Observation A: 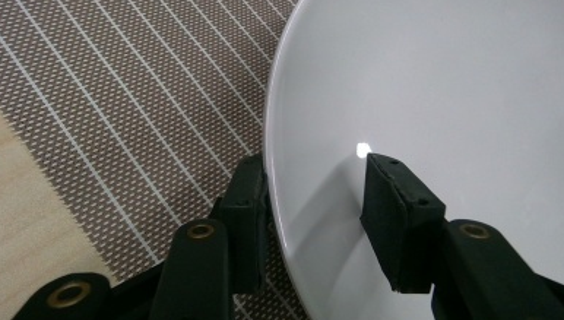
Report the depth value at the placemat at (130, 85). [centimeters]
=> about 12.9 cm
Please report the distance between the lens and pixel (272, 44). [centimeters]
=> about 16.1 cm
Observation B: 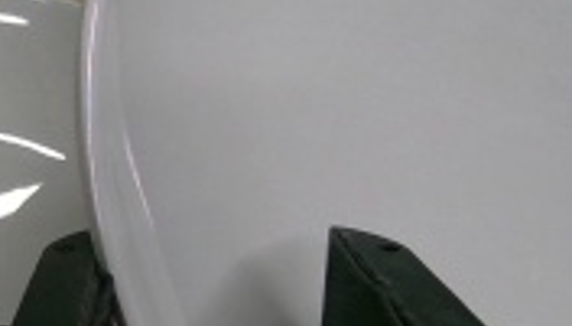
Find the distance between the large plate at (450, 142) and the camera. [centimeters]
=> about 16.4 cm
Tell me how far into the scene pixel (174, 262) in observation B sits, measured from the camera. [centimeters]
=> about 9.5 cm
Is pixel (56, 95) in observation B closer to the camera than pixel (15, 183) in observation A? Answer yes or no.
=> no
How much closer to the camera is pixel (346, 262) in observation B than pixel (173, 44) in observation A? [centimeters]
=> 5.3 cm
